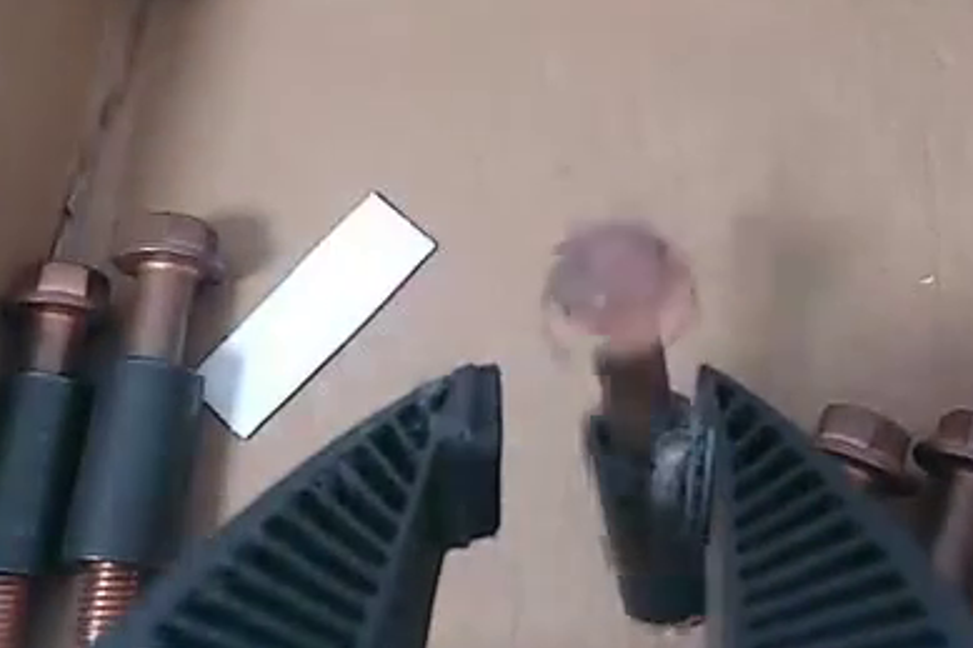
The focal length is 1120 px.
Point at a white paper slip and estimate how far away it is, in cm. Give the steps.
Position in the image: (373, 251)
Edge pixels: (215, 409), (406, 218)
Span in the image = √((406 - 215)² + (409 - 218)²) = 270 px
Actual span ≈ 5.0 cm
Distance = focal length × actual span / span in the image = 1120 × 5.0 / 270 = 20.7 cm
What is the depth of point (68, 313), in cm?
20.7
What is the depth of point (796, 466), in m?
0.111
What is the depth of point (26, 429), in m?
0.194
